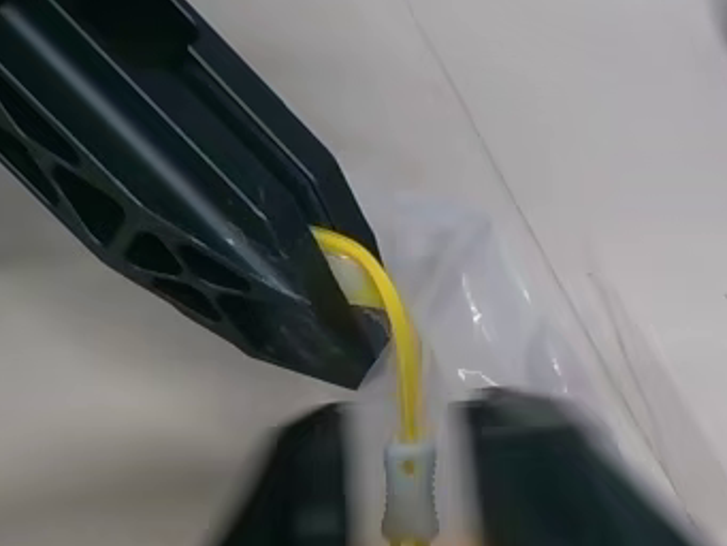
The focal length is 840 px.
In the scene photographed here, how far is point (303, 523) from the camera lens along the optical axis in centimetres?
7.6

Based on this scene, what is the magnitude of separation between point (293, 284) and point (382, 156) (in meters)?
0.15

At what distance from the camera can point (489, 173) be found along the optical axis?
11.30 inches

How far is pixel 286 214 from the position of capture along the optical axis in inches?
4.40

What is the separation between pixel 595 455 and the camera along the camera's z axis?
0.08m

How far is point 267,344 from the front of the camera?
0.12 metres

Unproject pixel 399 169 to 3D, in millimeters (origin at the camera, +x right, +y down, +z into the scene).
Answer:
(11, -31, 262)

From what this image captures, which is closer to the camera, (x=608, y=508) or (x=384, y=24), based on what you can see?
(x=608, y=508)

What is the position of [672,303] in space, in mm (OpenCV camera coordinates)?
(110, 11, 304)

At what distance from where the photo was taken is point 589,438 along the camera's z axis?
3.29 inches

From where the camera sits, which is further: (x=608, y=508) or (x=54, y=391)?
(x=54, y=391)

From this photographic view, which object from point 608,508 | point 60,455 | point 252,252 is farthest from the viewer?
point 60,455

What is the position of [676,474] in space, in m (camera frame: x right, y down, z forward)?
(0.096, 0.062, 0.255)

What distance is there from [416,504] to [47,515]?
0.09 m

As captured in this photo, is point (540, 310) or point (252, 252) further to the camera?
point (540, 310)

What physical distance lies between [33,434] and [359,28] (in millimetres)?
187

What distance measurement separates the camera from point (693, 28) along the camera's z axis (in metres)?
0.46

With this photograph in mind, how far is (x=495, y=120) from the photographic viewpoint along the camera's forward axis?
1.009 ft

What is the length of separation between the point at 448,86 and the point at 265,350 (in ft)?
0.66

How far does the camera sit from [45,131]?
110 millimetres

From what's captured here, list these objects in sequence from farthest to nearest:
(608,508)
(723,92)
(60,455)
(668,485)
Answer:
(723,92), (668,485), (60,455), (608,508)

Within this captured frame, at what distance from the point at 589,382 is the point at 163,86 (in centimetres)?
18.2

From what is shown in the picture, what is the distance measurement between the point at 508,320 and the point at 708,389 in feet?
0.29
